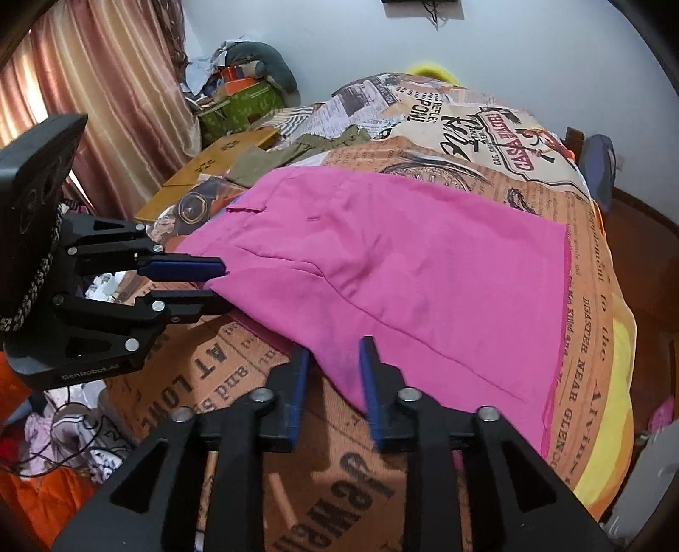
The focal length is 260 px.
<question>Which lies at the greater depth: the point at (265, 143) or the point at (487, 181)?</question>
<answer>point at (265, 143)</answer>
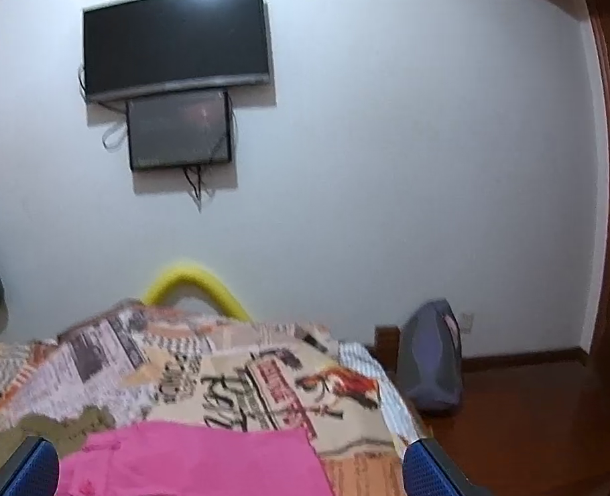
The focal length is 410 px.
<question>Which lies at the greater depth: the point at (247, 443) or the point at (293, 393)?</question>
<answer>point at (293, 393)</answer>
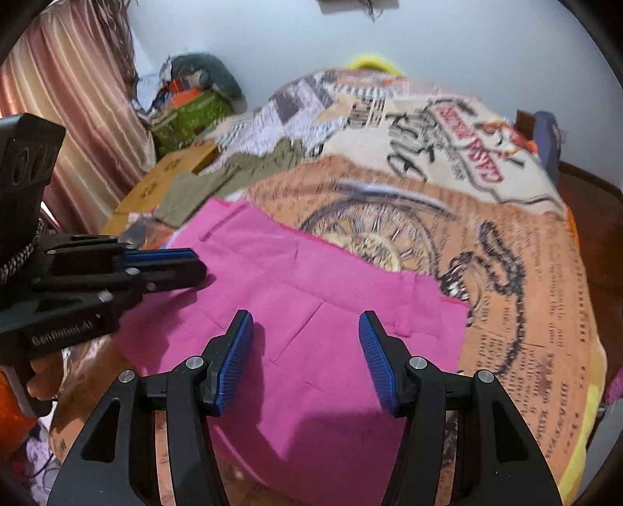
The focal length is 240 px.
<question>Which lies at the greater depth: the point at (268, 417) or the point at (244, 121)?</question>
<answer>point at (244, 121)</answer>
